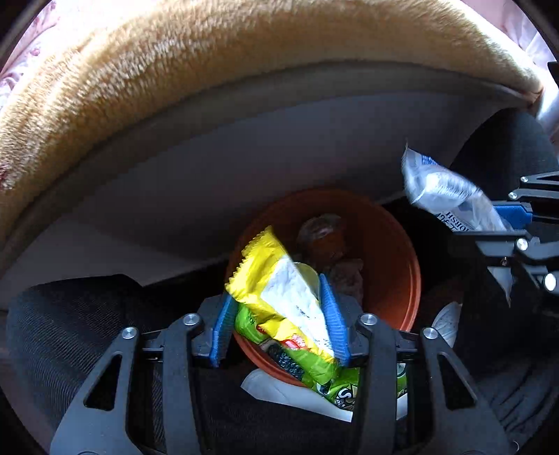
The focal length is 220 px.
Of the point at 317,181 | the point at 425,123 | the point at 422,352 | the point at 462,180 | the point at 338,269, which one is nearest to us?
the point at 422,352

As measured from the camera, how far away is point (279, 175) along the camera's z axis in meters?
0.20

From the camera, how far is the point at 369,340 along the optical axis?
0.07 meters

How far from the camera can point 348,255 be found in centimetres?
35.0

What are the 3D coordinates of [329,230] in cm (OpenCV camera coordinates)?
(6.9, 0.5, 30.0)

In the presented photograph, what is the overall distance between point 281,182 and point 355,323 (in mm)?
162

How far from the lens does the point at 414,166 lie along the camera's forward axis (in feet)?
0.26

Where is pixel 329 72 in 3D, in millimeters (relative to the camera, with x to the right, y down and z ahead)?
(22, -73, 80)

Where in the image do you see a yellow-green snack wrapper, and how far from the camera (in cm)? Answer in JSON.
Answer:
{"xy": [276, 298], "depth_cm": 7.4}

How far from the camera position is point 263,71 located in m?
0.07

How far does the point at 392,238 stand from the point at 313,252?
122mm

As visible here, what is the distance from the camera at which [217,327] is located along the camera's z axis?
0.236ft

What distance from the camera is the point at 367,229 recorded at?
27.7 centimetres

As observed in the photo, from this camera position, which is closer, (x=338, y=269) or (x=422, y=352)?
(x=422, y=352)

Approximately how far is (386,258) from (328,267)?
0.351 feet

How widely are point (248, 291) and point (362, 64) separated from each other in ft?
0.36

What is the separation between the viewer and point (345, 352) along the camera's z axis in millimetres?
63

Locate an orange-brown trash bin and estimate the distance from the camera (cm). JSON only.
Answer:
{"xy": [391, 259], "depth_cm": 25.5}

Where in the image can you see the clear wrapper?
(444, 193)

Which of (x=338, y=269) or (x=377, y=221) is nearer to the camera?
(x=377, y=221)
